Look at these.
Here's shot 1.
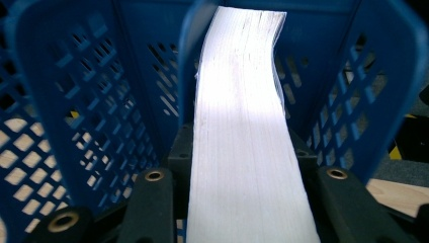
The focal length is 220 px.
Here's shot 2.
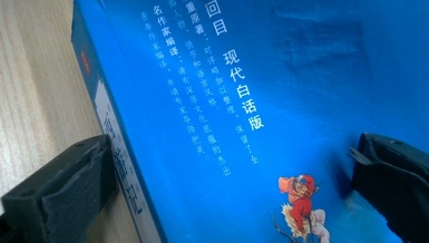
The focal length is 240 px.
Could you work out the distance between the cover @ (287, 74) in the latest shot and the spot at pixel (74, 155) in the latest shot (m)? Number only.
0.081

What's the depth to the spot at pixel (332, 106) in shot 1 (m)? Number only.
0.148

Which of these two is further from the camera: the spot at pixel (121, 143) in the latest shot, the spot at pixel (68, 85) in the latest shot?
spot at pixel (68, 85) in the latest shot

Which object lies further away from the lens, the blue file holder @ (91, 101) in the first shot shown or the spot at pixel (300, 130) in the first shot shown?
spot at pixel (300, 130) in the first shot shown

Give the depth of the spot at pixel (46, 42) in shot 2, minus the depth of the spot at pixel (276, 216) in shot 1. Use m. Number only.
0.054

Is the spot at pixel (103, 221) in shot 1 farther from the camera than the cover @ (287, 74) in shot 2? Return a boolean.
false

